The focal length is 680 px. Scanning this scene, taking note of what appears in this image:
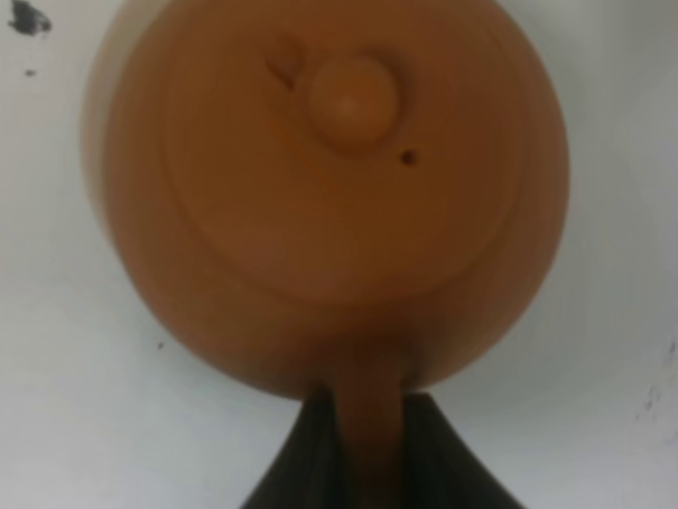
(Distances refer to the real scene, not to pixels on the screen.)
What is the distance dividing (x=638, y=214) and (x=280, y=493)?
0.137 meters

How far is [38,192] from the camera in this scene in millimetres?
179

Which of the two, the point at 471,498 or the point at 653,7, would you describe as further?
the point at 653,7

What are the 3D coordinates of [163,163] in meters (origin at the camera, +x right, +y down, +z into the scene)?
(-0.040, -0.021, 0.154)

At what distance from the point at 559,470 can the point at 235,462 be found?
0.086 m

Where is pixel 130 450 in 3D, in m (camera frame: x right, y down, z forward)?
(-0.054, 0.051, 0.179)

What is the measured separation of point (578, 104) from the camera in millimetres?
184

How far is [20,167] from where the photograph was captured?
7.06 inches

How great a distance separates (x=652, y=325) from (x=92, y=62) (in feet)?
0.535

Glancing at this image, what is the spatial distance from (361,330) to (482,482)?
70mm

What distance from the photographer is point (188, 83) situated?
0.156 metres

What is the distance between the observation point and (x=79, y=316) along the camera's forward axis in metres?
0.179

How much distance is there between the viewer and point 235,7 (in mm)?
157

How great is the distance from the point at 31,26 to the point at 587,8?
148 mm

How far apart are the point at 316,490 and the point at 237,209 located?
0.080 m

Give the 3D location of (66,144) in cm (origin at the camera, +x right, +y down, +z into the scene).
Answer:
(-7.1, -2.9, 18.0)

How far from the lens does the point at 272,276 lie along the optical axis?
151mm

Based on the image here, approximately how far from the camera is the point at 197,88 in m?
0.156

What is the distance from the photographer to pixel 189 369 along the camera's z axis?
7.10 inches

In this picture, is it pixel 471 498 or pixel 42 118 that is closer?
pixel 471 498

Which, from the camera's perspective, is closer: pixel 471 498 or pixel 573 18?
pixel 471 498
